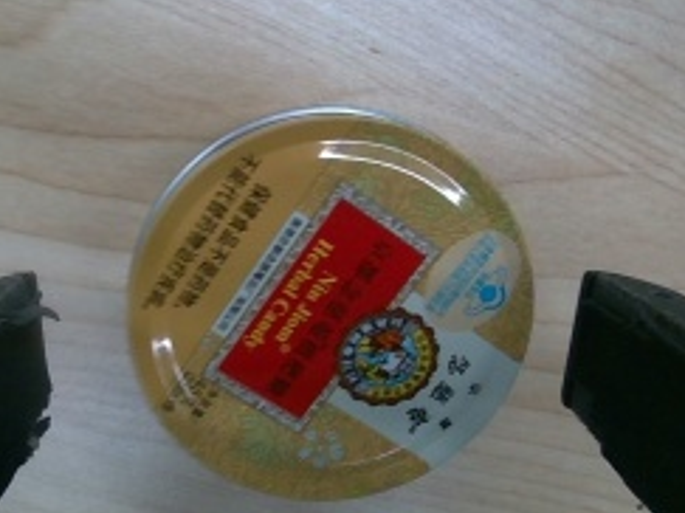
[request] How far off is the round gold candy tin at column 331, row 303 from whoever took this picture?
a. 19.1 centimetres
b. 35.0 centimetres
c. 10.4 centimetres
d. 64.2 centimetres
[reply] c.
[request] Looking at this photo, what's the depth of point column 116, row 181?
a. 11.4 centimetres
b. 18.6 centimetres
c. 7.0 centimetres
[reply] a.
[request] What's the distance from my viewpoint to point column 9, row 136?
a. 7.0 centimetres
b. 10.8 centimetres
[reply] b.
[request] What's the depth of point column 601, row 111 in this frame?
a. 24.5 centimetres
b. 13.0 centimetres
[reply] b.
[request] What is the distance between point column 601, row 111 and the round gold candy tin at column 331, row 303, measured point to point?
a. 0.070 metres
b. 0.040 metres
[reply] a.
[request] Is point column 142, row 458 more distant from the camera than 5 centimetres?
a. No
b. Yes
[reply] b.
